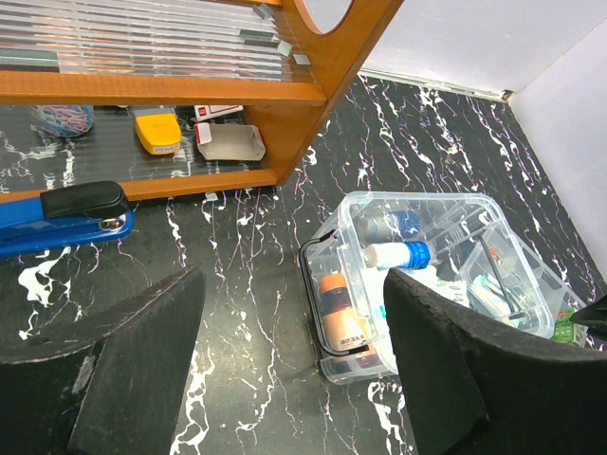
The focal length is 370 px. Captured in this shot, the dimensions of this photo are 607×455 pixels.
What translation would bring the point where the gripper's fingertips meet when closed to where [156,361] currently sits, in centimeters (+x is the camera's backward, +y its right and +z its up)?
(4.9, -3.6, -1.7)

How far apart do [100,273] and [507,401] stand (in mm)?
359

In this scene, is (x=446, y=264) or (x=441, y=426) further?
(x=446, y=264)

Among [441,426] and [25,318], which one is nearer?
[441,426]

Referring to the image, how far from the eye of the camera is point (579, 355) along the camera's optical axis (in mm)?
63

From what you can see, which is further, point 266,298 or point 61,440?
point 266,298

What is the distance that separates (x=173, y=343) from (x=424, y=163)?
0.567m

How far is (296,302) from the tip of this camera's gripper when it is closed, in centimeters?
26.6

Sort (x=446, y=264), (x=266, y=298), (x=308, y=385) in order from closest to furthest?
(x=308, y=385) < (x=266, y=298) < (x=446, y=264)

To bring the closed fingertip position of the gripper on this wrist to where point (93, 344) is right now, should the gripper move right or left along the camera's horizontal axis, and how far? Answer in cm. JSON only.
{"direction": "left", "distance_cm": 3.8}

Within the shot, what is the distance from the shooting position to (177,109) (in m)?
0.462

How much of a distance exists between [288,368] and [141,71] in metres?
0.295

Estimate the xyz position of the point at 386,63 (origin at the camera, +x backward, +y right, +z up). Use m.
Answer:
(-0.676, 0.164, 0.304)

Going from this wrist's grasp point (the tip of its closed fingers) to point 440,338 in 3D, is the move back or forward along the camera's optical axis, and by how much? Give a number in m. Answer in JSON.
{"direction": "back", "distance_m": 0.060}

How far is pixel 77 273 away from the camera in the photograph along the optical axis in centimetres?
33.8

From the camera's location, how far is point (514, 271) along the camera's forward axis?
402mm

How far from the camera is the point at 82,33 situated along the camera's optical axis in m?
0.274

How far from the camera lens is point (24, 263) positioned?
0.325 meters

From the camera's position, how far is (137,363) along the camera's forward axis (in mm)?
89

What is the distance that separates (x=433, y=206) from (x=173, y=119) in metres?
0.303

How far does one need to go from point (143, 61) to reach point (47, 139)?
0.581ft

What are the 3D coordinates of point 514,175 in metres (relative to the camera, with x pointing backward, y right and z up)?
(-0.690, 0.408, 0.101)

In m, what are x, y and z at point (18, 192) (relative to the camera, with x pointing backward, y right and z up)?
(-0.331, -0.251, 0.033)

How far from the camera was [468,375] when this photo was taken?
0.075 meters

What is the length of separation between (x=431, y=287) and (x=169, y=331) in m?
0.398

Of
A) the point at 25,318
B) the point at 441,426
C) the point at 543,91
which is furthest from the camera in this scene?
the point at 543,91

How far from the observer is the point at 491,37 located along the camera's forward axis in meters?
0.680
